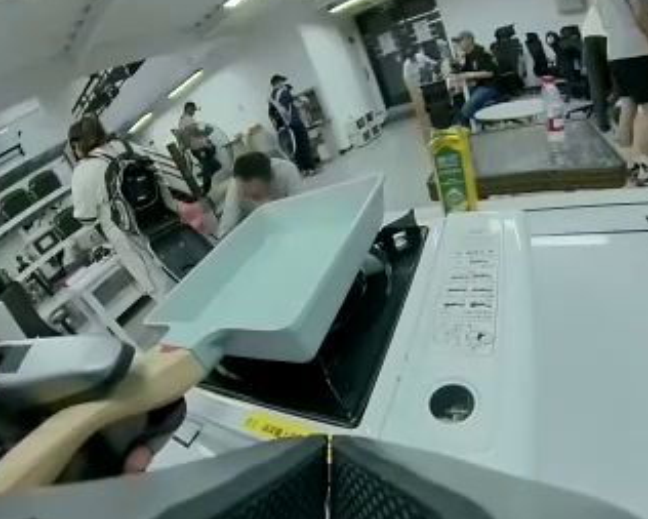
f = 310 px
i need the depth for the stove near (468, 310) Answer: around 190mm
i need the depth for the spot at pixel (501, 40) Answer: around 3178mm
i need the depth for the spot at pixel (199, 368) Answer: around 159mm
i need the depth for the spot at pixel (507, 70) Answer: around 3101mm
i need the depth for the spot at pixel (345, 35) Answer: around 5532mm
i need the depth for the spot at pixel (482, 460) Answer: around 113mm
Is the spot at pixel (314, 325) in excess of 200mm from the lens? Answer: no
